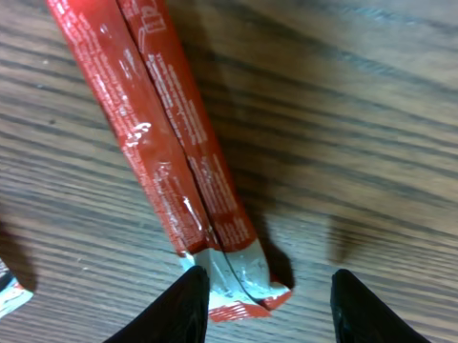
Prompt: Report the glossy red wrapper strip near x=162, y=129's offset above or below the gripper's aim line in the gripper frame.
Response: Up 0.047 m

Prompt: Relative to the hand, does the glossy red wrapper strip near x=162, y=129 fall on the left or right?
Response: Left

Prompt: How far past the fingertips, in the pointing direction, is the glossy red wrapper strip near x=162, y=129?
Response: About 0.006 m

